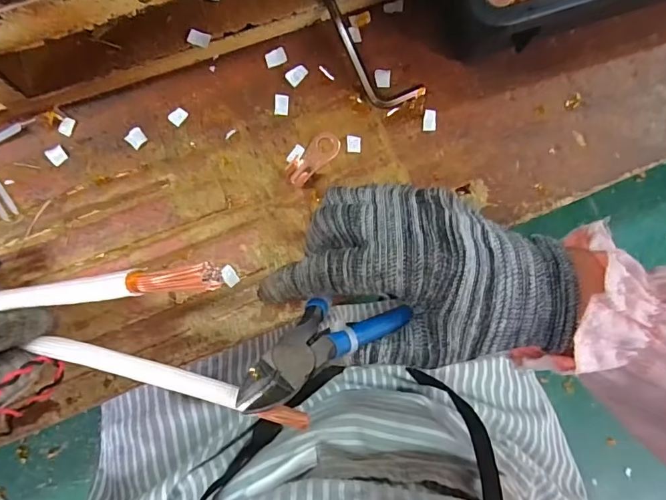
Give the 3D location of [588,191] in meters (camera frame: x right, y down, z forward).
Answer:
(0.165, -0.038, 0.314)

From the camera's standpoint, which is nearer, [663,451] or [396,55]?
[663,451]

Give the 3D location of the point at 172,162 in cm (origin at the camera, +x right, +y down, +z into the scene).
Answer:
(-10.5, -5.7, 28.9)

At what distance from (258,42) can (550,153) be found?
0.21 metres

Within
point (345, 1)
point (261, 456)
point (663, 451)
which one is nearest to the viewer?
point (663, 451)

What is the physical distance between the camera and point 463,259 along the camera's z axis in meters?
0.20

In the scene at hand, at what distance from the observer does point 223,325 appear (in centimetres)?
27.7

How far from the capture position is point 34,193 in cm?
27.7

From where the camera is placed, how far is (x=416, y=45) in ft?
1.05

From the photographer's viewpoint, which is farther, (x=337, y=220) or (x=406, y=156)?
(x=406, y=156)

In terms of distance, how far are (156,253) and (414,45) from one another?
0.731 ft

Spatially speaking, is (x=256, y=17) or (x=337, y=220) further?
(x=256, y=17)

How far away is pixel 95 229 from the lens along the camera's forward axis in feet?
0.91

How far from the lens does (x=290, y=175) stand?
0.966ft

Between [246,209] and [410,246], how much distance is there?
0.13m

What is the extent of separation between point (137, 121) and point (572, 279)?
26.5 centimetres

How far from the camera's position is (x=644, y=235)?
1089mm

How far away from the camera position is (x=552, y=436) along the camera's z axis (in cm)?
44.8

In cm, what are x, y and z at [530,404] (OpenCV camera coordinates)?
(18.8, 14.8, 45.6)

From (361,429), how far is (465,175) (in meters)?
0.20

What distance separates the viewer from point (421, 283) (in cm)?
19.8

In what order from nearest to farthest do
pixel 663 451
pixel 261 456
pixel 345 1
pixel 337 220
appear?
pixel 337 220 < pixel 663 451 < pixel 345 1 < pixel 261 456

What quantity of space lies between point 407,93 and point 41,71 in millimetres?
233
